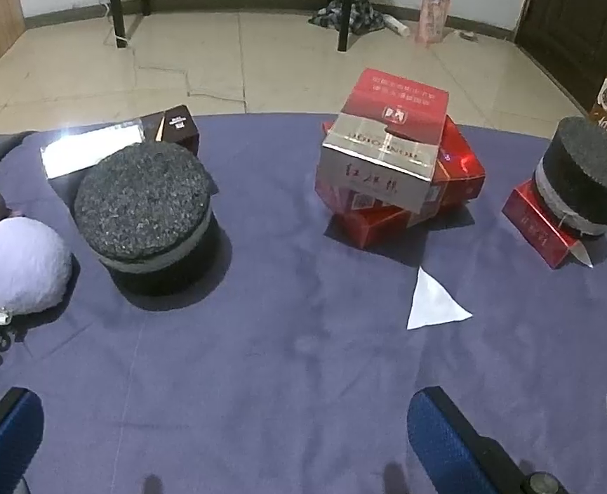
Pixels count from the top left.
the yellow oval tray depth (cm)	no yellow oval tray visible
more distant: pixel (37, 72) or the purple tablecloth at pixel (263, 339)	pixel (37, 72)
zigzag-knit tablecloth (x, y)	zigzag-knit tablecloth not visible
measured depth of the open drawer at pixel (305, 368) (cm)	not in view
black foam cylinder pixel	(583, 178)
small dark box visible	yes
